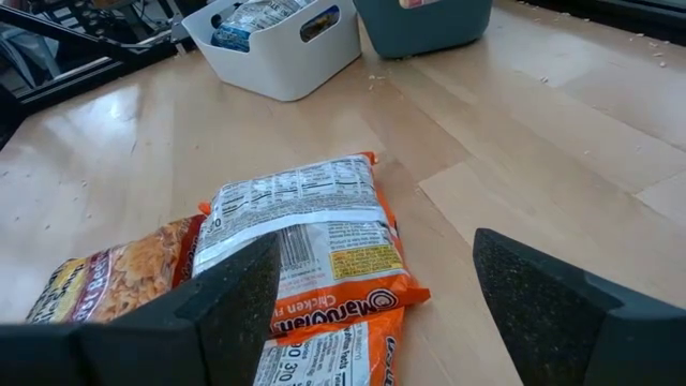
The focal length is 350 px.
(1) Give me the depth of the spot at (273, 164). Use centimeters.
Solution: 31.6
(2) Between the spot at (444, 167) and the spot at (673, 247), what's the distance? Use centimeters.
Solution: 13.5
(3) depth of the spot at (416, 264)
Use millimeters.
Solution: 211
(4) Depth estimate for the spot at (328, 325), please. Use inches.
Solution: 6.2
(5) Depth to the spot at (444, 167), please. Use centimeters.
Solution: 26.1
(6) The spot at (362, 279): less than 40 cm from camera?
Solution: yes
